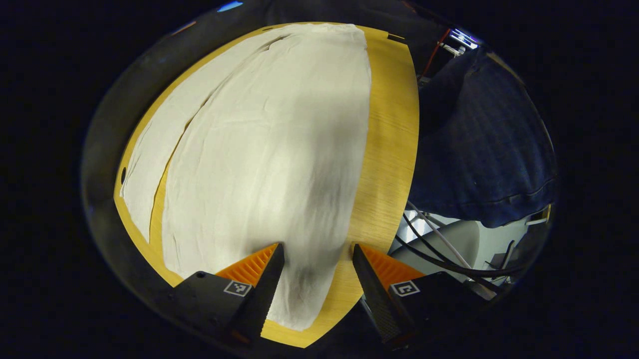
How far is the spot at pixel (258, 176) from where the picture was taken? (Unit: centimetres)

Approx. 17.0 cm.

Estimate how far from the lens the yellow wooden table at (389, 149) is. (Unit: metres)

Approx. 0.171 m.

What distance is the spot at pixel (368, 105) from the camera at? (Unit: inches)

Approx. 7.0 in.

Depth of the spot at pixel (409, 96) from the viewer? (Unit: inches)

Approx. 7.0 in.

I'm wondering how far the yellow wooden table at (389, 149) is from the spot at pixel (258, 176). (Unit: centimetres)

Approx. 15.5 cm.

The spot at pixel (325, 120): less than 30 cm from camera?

Yes.

